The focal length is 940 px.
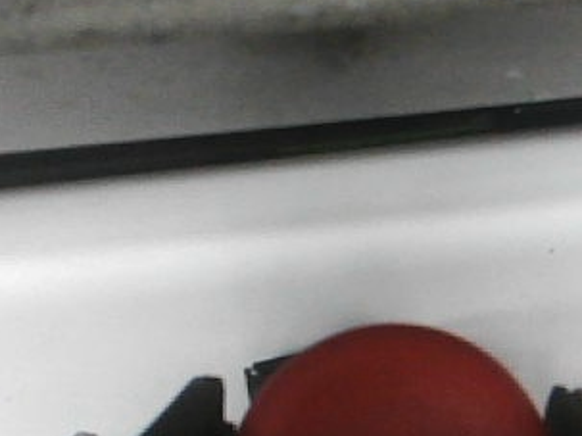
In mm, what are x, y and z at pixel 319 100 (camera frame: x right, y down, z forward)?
(4, -16, 130)

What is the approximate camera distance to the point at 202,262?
18.9 centimetres

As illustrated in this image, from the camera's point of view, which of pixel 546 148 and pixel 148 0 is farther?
pixel 546 148

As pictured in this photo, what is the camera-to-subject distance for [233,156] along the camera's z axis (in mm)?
192

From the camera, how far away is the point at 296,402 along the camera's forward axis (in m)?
0.11

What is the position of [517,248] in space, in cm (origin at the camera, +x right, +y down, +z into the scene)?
(4.5, 0.6, 18.5)

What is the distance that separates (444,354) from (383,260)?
7.8 cm

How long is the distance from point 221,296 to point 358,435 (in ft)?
0.28

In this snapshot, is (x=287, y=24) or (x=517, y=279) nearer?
(x=287, y=24)

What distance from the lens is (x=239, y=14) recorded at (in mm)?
96

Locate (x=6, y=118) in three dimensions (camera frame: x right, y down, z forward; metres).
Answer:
(-0.035, -0.012, 0.125)

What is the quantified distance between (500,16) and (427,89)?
29 millimetres

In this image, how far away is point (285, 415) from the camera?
0.11 meters

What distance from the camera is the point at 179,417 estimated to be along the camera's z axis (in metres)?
0.11

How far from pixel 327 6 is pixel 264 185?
9.7cm

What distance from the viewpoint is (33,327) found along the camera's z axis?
0.19 meters

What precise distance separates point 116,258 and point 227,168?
28mm

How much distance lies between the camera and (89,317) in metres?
0.19

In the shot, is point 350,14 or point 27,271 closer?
point 350,14

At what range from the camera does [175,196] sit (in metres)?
0.19

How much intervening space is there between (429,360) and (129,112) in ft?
0.17
